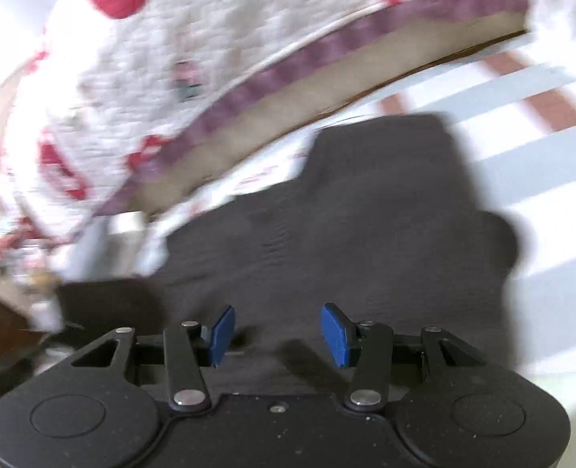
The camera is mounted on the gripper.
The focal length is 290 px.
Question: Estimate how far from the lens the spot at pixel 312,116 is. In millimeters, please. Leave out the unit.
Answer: 507

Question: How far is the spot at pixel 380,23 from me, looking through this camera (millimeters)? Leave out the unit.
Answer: 347

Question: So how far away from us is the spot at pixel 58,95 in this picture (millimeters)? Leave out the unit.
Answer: 478

